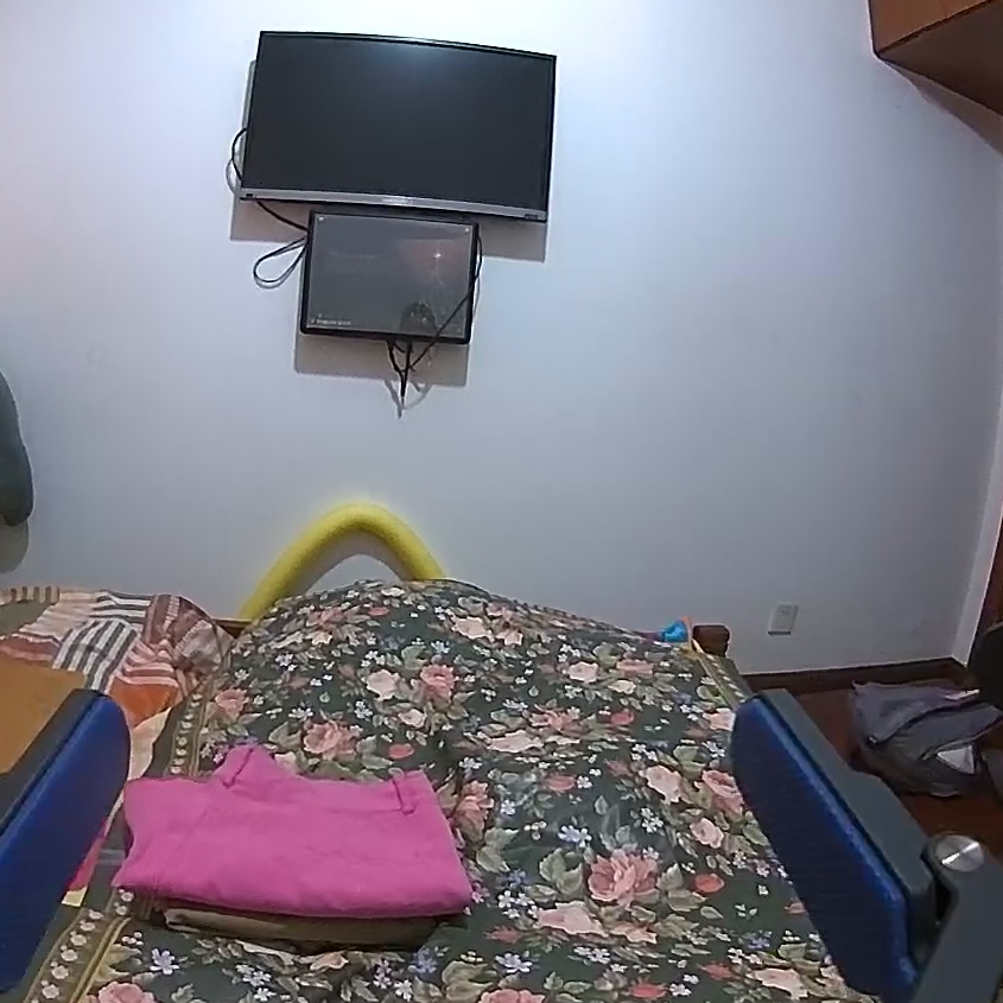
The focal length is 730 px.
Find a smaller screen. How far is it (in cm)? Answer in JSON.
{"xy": [389, 274], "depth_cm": 164.2}
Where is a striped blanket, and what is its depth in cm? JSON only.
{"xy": [84, 628], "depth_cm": 110.3}
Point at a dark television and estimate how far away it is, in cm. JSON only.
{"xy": [399, 124], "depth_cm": 158.1}
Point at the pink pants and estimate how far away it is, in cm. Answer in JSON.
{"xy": [298, 848], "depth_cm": 49.9}
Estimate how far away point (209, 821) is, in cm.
51.2
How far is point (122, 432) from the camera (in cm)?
172.7
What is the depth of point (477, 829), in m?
0.595
